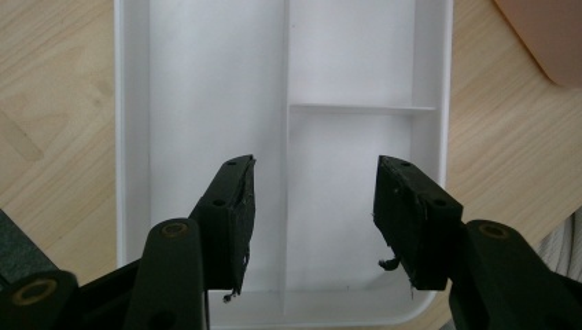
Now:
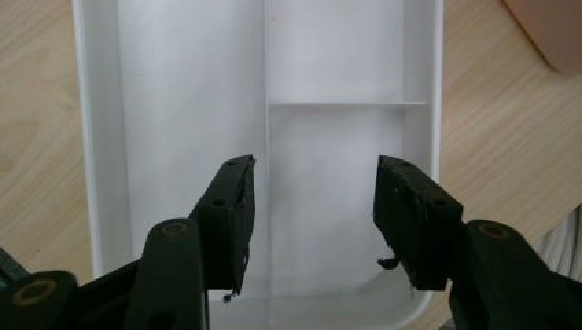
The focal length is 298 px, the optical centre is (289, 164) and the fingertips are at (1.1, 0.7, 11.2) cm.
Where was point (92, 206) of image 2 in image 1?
[120, 194]
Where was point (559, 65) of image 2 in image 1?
[557, 78]
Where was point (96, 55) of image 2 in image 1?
[130, 53]
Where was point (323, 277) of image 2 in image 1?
[332, 272]
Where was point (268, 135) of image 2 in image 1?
[288, 133]
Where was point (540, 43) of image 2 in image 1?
[539, 57]
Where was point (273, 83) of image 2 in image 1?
[293, 85]
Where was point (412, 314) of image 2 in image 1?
[414, 311]
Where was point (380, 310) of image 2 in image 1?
[386, 305]
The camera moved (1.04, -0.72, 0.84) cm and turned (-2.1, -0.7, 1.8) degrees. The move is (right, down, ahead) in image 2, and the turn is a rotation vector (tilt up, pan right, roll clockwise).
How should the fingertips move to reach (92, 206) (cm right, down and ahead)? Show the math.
In image 1: (120, 194)
Lens distortion: small
With the camera's turn undone = (120, 194) rotated by (2.1, 0.7, -1.8) degrees = (126, 188)
Shift in x = 126 - 92 = 34 px
Pixels from centre = 126 - 289 = -163 px
Depth = (focal length · move right - pixels from centre · move ahead) / shift = (298 · 1.04 - (-163) · 0.84) / 34 = (309.92 - (-136.92)) / 34 = 446.84 / 34 = 13.1 cm
Right of the camera = (x - centre x) · depth / focal length = (92 - 289) · 13.1 / 298 = -8.7 cm
Down from the camera = (y - centre y) · depth / focal length = (206 - 164) · 13.1 / 298 = 1.8 cm
Offset = (right, down, depth) - fingertips = (-8.7, 1.8, 13.1) - (1.1, 0.7, 11.2) = (-9.8, 1.1, 1.9) cm
Between the fingers? no
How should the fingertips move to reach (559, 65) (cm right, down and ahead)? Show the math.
In image 1: (557, 78)
Lens distortion: small
With the camera's turn undone = (557, 78) rotated by (2.1, 0.7, -1.8) degrees = (564, 56)
Shift in y = 56 - 65 = -9 px, too small to triangulate
Depth ≈ 15.6 cm
Right of the camera ≈ 14.3 cm
Down from the camera ≈ -5.2 cm
Offset = (right, down, depth) - fingertips = (14.3, -5.2, 15.6) - (1.1, 0.7, 11.2) = (13.2, -5.9, 4.4) cm
Between the fingers? no
